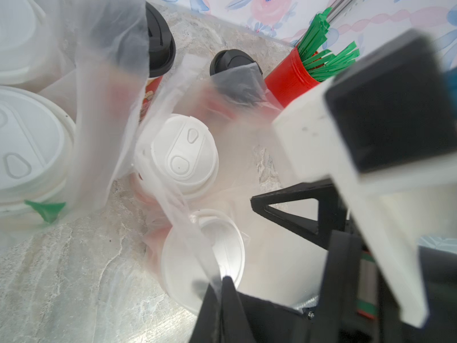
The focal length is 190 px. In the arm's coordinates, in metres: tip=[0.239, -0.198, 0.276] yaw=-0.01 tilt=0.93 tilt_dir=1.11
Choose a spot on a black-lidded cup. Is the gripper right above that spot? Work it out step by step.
Black-lidded cup: pixel (157, 53)
Where the gripper would land: (142, 257)
Offset right in the picture ≈ -0.037 m, ignoring height (the point only appears right of the landing spot because of the viewpoint)
Offset up in the picture ≈ 0.198 m
Picture right, in the arm's axes = (cos(yaw), sin(yaw)) = (cos(-0.01), sin(-0.01)) = (1.000, -0.010)
Picture up, in the arm's axes = (-sin(yaw), cos(yaw)) = (0.010, 1.000)
Move = offset right × picture right + offset up × picture up = -0.037 × (1.000, -0.010) + 0.198 × (0.010, 1.000) = (-0.035, 0.198) m
Target = tip + move = (0.239, -0.198) + (-0.035, 0.198) = (0.204, 0.000) m
Length of the move = √((-0.035)² + 0.198²) = 0.201 m
Lined up (within 0.02 m)? 0.201 ≥ 0.02, so no
